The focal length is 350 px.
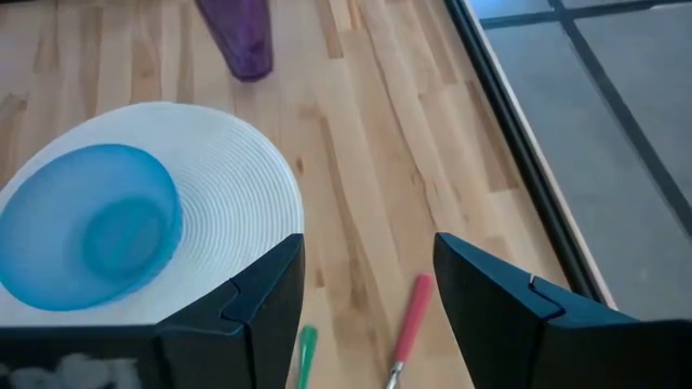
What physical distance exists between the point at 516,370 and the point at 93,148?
440mm

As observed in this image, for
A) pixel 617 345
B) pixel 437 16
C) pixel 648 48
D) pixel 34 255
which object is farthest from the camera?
pixel 648 48

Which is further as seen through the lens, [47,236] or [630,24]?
[630,24]

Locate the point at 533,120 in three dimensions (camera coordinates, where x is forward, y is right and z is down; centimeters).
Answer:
(151.8, 82.1, -31.5)

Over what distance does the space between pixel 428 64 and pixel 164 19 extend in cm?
41.1

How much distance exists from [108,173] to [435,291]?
0.391 metres

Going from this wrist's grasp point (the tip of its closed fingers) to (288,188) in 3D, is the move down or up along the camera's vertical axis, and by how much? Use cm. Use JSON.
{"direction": "up", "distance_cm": 2.4}

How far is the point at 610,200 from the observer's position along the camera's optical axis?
138.5cm

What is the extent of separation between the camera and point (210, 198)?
0.428 metres

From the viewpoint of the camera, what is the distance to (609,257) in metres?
1.297

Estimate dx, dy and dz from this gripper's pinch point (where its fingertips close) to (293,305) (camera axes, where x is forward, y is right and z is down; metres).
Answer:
(-0.021, -0.023, 0.010)

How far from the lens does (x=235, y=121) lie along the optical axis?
0.471 meters

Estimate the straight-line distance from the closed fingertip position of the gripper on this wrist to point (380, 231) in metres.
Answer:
0.313

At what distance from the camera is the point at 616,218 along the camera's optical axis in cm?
135.8

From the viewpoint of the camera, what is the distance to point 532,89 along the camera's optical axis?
5.197 ft

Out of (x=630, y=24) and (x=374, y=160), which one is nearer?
(x=374, y=160)

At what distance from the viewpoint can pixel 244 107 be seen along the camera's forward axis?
0.482m

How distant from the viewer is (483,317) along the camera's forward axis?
3.25 inches

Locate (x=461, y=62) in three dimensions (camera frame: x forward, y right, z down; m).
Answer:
(0.524, 0.174, -0.196)

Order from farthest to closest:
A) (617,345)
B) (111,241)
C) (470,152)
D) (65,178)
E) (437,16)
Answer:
(437,16) → (470,152) → (111,241) → (65,178) → (617,345)

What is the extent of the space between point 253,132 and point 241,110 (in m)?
0.041

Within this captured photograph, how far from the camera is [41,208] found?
1.201 feet

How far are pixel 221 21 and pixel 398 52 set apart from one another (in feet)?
0.869

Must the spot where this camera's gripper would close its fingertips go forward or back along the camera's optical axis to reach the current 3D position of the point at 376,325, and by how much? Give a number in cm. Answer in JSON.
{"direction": "forward", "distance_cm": 26.9}

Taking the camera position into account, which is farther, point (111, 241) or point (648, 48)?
point (648, 48)

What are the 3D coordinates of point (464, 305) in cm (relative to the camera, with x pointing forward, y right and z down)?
(9.2, 3.1, 2.9)

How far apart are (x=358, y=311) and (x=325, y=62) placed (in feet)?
1.151
